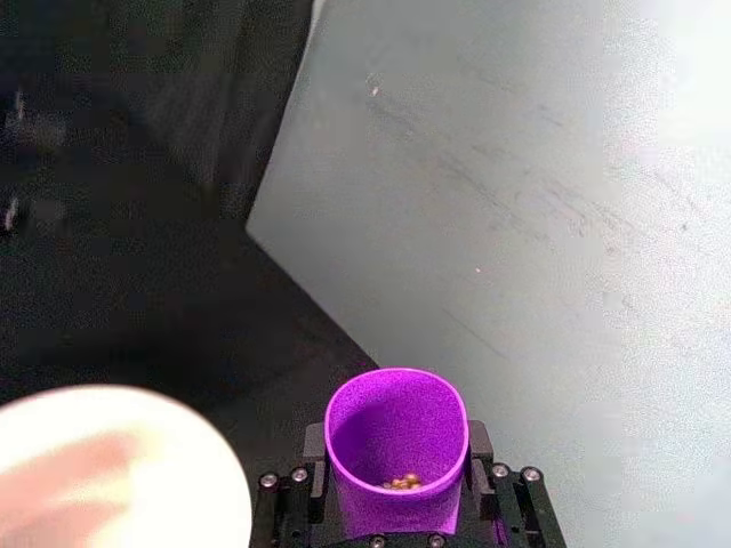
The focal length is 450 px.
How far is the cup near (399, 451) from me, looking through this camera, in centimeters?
About 17.6 cm from the camera.

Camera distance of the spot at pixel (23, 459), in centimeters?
Estimated at 21.2 cm.

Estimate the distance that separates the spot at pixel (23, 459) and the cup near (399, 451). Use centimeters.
approx 18.0 cm

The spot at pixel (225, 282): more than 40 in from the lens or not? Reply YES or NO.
NO

